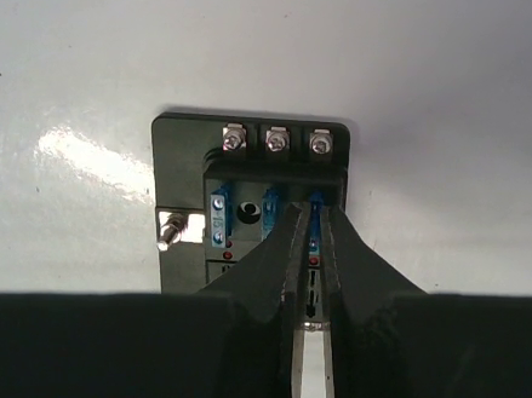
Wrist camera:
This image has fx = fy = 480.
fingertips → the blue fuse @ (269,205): 12 millimeters.
